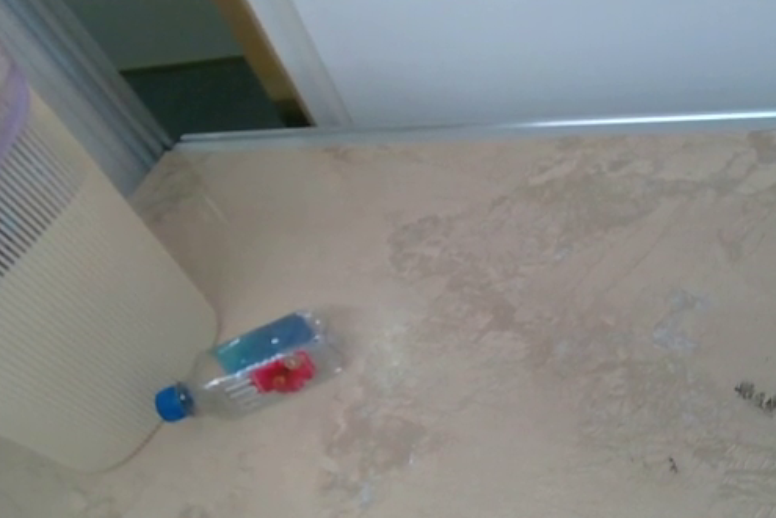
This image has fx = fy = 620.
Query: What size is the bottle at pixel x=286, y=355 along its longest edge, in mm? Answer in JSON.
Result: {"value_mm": 155}
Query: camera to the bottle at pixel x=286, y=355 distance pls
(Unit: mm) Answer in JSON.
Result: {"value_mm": 507}
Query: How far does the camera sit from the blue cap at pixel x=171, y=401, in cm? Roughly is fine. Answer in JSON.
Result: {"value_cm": 52}
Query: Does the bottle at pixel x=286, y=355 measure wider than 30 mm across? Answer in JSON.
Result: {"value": true}
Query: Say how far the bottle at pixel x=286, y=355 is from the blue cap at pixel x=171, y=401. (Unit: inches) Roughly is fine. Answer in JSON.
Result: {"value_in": 4}
